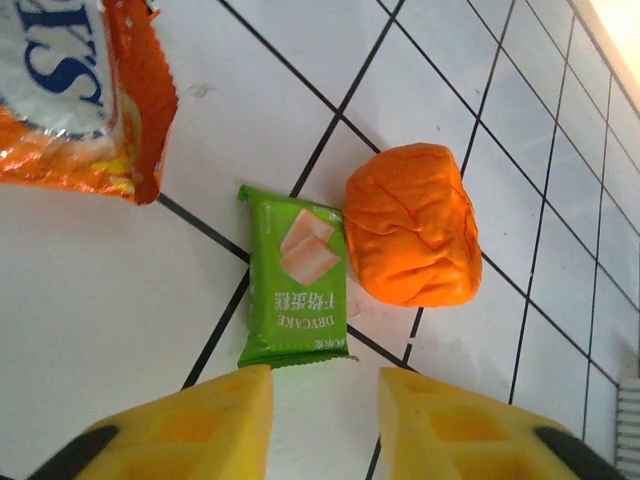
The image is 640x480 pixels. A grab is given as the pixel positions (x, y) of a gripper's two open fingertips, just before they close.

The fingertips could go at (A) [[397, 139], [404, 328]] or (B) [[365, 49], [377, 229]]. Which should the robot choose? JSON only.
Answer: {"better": "A", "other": "finger_hits_object"}

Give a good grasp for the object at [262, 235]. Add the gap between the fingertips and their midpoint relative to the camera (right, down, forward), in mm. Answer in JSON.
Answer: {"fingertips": [[378, 133], [400, 329]], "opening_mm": 89, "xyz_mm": [32, -7, 176]}

